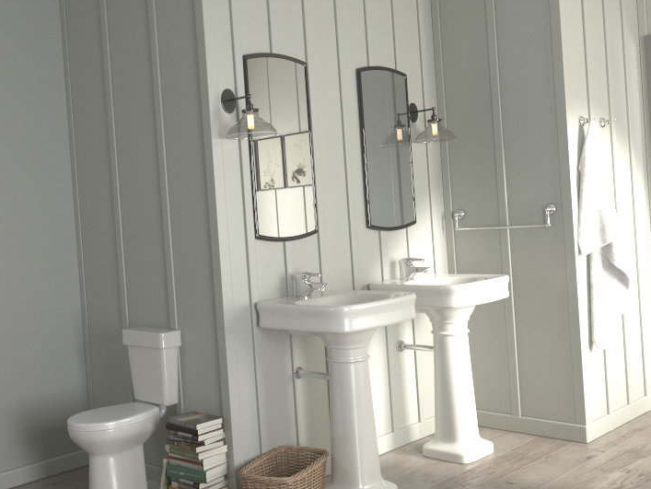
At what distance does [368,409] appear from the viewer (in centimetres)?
363

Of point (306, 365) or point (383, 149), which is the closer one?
point (306, 365)

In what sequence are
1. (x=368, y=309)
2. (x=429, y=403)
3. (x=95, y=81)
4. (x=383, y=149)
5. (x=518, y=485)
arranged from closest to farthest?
(x=368, y=309) → (x=518, y=485) → (x=95, y=81) → (x=383, y=149) → (x=429, y=403)

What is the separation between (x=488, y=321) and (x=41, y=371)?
247cm

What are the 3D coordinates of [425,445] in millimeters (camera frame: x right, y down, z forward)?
(507, 1029, 4279)

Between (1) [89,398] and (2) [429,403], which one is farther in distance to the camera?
(2) [429,403]

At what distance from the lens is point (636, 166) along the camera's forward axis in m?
5.00

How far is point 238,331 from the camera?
3.61 m

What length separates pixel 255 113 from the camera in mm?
3485

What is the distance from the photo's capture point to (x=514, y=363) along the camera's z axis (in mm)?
4632

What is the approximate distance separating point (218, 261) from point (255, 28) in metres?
1.10

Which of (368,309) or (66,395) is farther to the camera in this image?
(66,395)

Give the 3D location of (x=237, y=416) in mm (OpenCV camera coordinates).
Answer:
(-391, 759, 3580)

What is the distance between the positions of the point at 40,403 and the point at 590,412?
287 centimetres

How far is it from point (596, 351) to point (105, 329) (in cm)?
261

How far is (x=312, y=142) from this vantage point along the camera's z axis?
3995mm

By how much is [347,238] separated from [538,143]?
1158 millimetres

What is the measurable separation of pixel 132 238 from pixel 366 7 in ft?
5.69

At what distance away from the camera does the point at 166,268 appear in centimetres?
380

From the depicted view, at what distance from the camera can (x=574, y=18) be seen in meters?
4.45

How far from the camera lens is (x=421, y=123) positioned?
4697 millimetres

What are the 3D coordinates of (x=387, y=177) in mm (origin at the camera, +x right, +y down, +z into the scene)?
(327, -361, 4418)

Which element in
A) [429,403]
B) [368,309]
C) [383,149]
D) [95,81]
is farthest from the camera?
[429,403]
